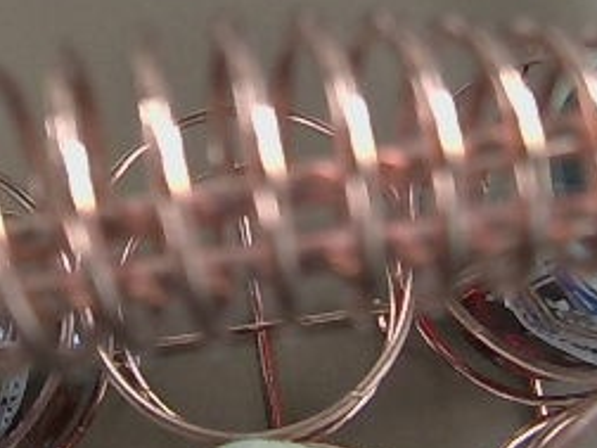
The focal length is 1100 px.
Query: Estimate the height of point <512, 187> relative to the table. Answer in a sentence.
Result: Point <512, 187> is 32.3 cm above the table.
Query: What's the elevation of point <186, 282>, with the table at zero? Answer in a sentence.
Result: Relative to the table, the height of point <186, 282> is 32.3 cm.
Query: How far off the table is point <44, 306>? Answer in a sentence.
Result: Point <44, 306> is 32.3 cm above the table.
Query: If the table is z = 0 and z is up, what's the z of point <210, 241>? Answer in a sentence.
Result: Measured up from the table, point <210, 241> is at 32.2 cm.
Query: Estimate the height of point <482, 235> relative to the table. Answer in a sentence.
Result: Measured up from the table, point <482, 235> is at 32.3 cm.
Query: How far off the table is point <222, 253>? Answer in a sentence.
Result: Relative to the table, the height of point <222, 253> is 32.3 cm.
